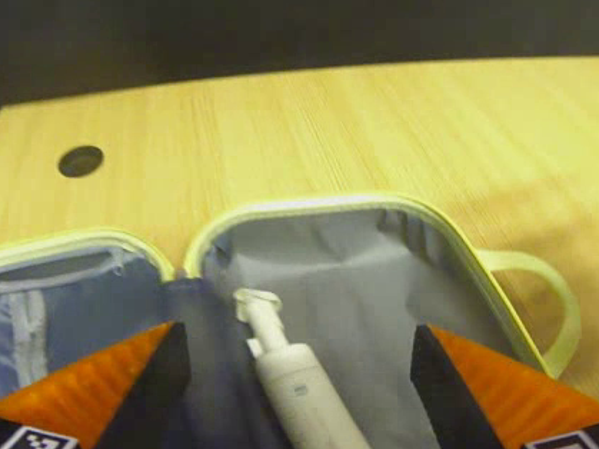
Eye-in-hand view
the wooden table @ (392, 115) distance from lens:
56.0 cm
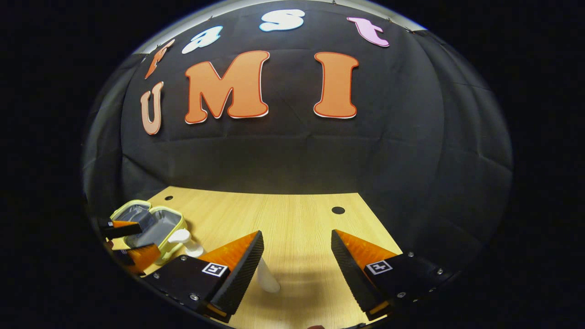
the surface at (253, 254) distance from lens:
10.6 cm
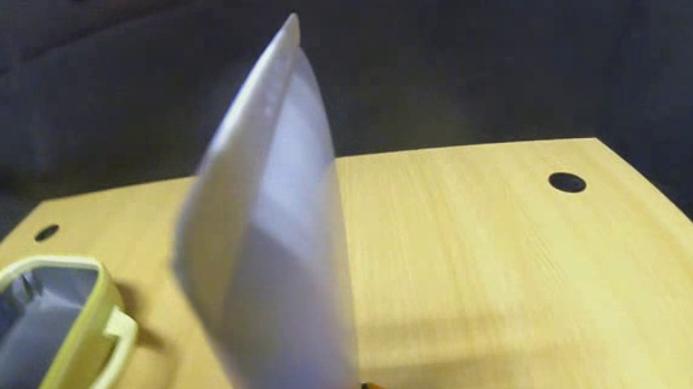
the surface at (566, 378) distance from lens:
25.0 cm
